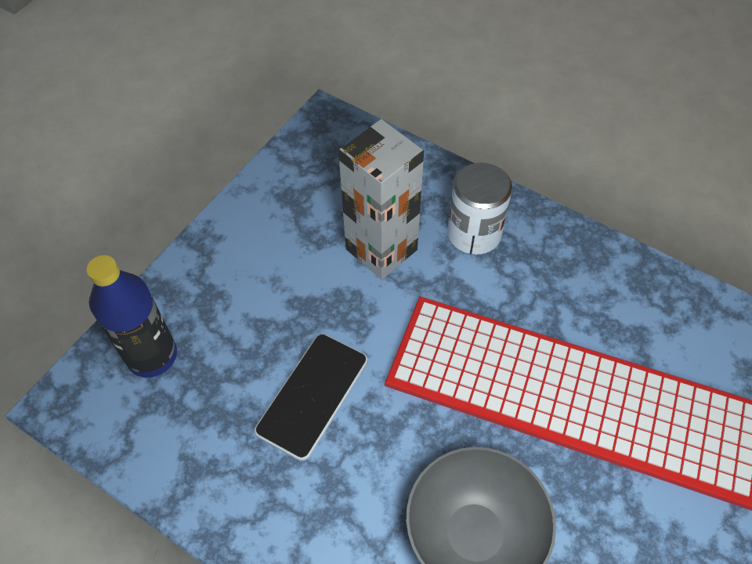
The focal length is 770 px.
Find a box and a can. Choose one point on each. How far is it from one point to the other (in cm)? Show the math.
Box: pixel (381, 197), depth ≈ 86.7 cm
Can: pixel (479, 207), depth ≈ 94.7 cm
Gap in the image plane ≈ 12.1 cm
Depth gap = 94.7 − 86.7 = 8.0 cm
Distance = √(gap in the image plane² + depth gap²) = √(12.1² + 8.0²) = 14.5 cm
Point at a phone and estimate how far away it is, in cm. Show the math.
Pixel: (311, 396)
Edges: (278, 448), (343, 343)
Size in pixels = √((343 − 278)² + (448 − 343)²) = 123 px
True size ≈ 15.3 cm
Depth = focal length × true size ÷ size in pixels = 770 × 15.3 ÷ 123 = 95.8 cm
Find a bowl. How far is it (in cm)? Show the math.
Pixel: (480, 511)
Edges: (407, 505), (552, 505)
Size in pixels = 552 − 407 = 145 px
True size ≈ 15.2 cm
Depth = focal length × true size ÷ size in pixels = 770 × 15.2 ÷ 145 = 80.7 cm
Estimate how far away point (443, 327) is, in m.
0.961
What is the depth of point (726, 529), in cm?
84.5
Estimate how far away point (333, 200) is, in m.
1.090
